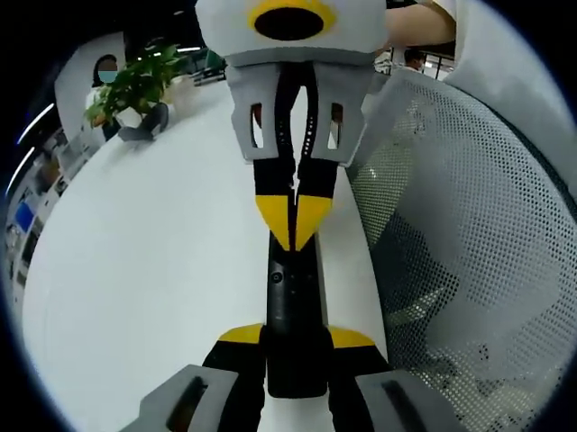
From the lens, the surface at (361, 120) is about 3.5 in away.
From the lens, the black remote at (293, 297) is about 4.8 in away.
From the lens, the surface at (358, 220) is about 7.1 in away.
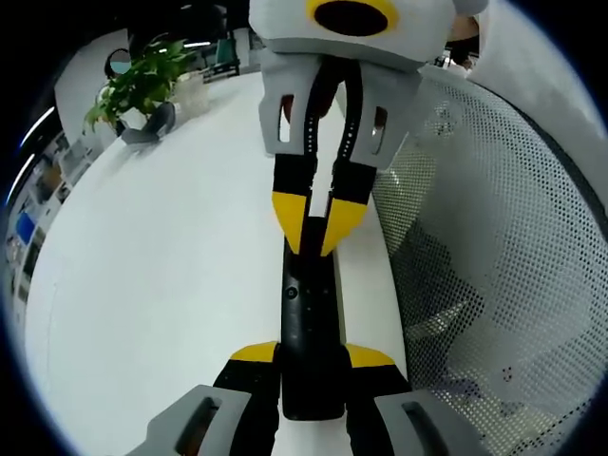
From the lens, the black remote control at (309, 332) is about 4.5 in away.
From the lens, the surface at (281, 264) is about 6.2 in away.
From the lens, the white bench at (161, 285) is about 5.6 in away.
